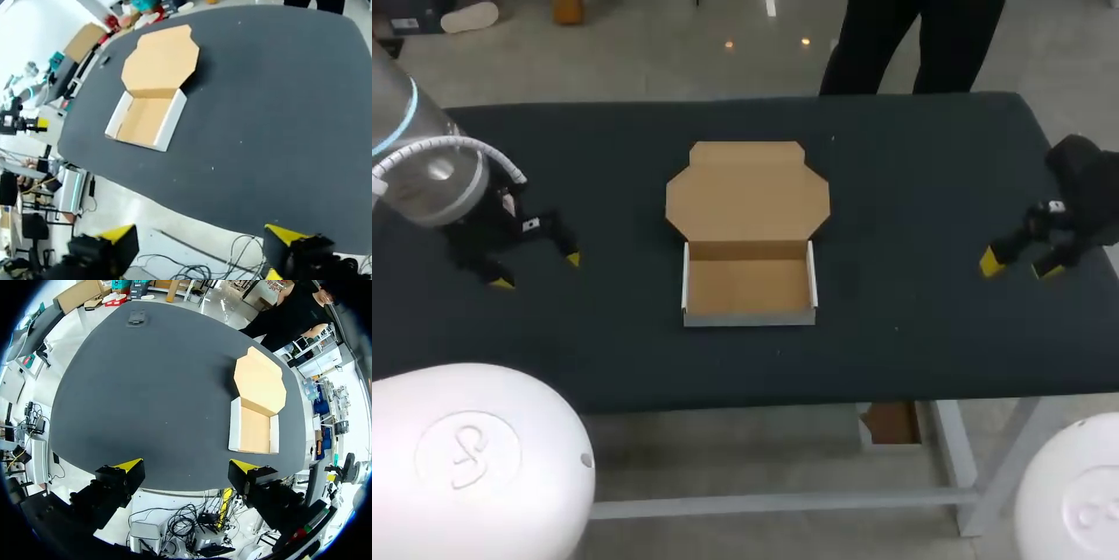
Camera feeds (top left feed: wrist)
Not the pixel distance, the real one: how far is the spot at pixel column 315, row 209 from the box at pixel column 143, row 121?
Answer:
Looks like 44.2 cm.
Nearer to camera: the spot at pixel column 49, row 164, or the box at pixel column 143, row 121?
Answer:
The box at pixel column 143, row 121 is the nearer one.
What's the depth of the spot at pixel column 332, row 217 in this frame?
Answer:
20.4 cm, roughly.
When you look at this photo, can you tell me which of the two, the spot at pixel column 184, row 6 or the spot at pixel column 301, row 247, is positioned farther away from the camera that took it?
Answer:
The spot at pixel column 184, row 6, it's more distant.
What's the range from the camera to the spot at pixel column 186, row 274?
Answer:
That's 84.6 cm.
